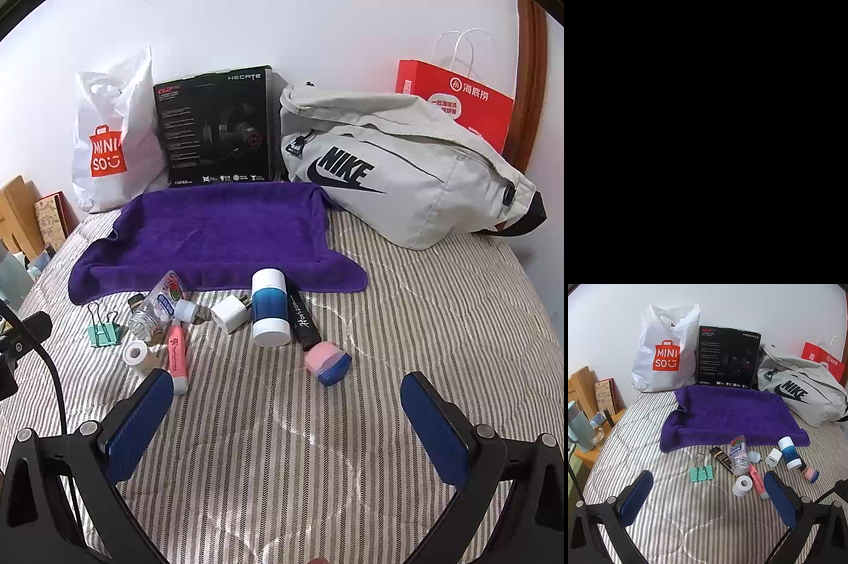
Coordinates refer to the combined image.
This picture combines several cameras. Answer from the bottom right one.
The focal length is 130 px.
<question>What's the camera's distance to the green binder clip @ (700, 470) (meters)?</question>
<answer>0.231</answer>
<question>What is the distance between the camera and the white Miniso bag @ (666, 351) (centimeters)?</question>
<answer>35.1</answer>
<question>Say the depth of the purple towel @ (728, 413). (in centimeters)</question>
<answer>37.8</answer>
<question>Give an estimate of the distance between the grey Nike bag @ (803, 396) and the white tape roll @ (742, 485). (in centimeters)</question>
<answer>36.4</answer>
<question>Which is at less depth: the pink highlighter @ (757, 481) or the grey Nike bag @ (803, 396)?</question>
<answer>pink highlighter</answer>
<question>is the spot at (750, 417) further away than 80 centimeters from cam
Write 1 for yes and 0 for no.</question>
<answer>0</answer>
